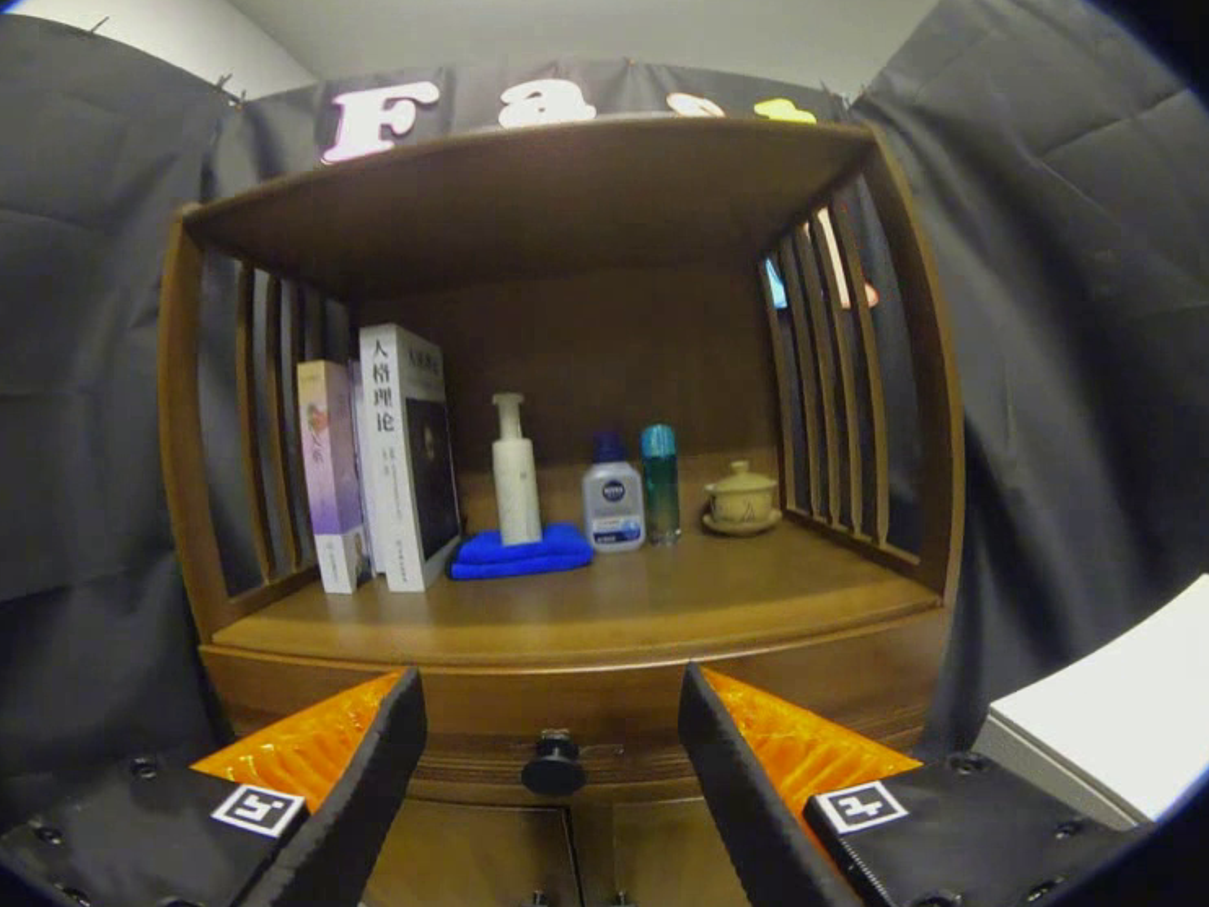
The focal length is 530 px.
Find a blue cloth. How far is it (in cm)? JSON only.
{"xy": [486, 560], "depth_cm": 48.5}
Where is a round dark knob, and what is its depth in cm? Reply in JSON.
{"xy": [551, 775], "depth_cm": 26.6}
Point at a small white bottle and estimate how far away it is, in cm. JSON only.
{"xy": [507, 450], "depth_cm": 55.2}
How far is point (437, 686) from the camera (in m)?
0.308
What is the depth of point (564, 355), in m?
0.641
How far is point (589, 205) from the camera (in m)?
0.419
